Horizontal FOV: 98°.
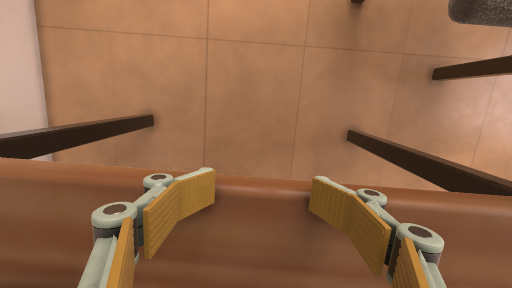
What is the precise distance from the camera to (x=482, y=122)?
3.146 ft

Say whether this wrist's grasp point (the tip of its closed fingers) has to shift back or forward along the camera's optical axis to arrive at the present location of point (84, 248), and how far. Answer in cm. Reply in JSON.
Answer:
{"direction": "forward", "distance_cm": 2.2}

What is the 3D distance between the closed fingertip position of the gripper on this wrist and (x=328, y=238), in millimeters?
83

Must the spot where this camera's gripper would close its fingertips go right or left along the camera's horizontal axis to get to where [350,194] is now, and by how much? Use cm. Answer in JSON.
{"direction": "right", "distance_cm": 6.4}

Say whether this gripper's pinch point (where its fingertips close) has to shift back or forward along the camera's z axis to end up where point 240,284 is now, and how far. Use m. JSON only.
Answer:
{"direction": "forward", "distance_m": 0.028}

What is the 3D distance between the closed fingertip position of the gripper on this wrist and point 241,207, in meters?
0.029

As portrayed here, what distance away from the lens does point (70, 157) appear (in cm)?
102.3

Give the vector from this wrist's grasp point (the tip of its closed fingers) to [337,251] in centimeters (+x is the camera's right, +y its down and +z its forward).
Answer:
(7.4, 6.4, 1.8)

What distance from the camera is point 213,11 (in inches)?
34.95

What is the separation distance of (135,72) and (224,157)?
1.707 ft

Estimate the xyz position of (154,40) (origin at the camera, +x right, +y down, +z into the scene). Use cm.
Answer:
(-41.6, -42.5, 91.4)

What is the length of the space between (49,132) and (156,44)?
57.4cm

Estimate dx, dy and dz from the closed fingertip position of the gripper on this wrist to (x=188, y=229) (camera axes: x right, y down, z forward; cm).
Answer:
(-7.2, 4.1, 1.6)

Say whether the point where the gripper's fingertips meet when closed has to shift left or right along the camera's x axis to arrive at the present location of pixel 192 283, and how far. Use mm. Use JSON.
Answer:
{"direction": "left", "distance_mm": 71}

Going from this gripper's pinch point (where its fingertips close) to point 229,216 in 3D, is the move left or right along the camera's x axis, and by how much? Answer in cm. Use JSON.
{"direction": "left", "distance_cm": 3.1}

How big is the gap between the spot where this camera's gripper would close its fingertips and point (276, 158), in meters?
0.811

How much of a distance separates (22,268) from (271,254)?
0.841 ft

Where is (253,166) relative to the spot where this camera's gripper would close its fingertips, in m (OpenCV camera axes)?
(-0.018, 0.061, 0.816)

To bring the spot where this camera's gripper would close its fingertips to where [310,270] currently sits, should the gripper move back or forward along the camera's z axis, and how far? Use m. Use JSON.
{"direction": "forward", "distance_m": 0.023}

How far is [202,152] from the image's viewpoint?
1.007 metres
